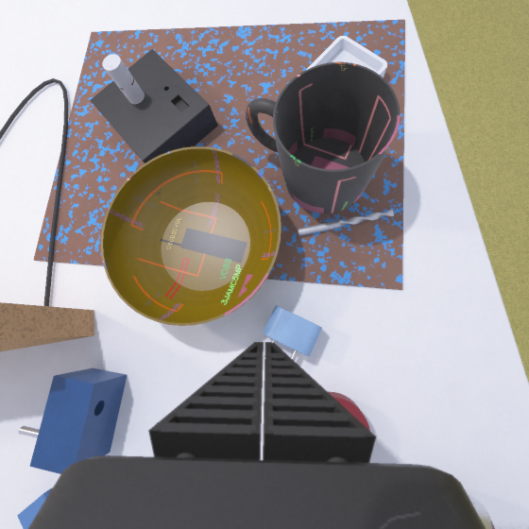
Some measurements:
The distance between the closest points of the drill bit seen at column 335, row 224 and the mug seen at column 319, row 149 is 0.3 inches.
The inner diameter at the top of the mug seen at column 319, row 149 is 3.1 inches.
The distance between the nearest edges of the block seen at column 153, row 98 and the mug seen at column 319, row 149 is 1.9 inches.
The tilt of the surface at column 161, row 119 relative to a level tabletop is 0°.
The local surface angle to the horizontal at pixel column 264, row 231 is 46°.
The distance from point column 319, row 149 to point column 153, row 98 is 6.4 inches.
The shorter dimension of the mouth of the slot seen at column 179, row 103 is 0.4 inches.
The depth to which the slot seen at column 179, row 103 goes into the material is 0.2 inches.
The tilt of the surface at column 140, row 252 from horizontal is 46°.
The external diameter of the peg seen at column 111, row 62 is 0.6 inches.
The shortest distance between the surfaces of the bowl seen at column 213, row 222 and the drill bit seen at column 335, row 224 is 1.1 inches.
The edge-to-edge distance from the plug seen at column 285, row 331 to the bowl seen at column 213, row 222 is 0.9 inches.
